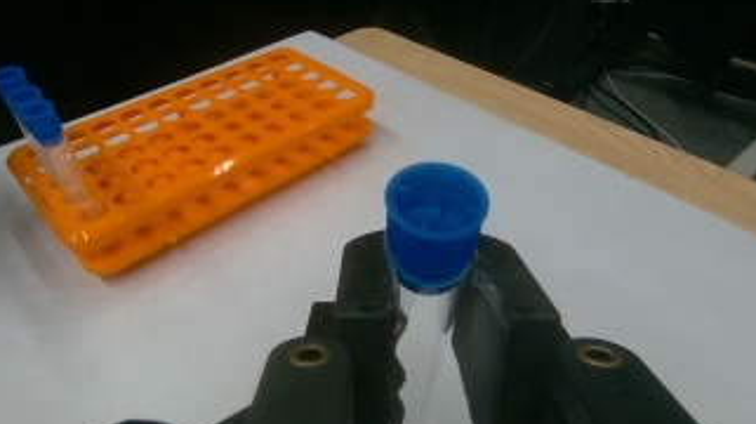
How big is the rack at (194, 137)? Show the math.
Real size ≈ 23.8 cm
Edges: (49, 218), (371, 91)
Size in the image = √((371 − 49)² + (218 − 91)²) = 346 px
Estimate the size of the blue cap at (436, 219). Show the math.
Real size ≈ 2.1 cm
Edges: (436, 163), (436, 293)
Size in the image = 293 − 163 = 130 px
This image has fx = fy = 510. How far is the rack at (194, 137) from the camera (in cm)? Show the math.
Distance = focal length × real size / size in the image = 510 × 23.8 / 346 = 35.1 cm
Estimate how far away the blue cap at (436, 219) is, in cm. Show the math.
Distance = focal length × real size / size in the image = 510 × 2.1 / 130 = 8.2 cm
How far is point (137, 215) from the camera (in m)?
0.31
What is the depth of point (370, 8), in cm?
155.8
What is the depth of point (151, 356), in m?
0.29
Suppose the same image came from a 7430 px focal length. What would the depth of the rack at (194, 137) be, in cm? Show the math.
Distance = focal length × real size / size in the image = 7430 × 23.8 / 346 = 511.1 cm
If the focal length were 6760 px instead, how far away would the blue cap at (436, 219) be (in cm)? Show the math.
Distance = focal length × real size / size in the image = 6760 × 2.1 / 130 = 109.2 cm
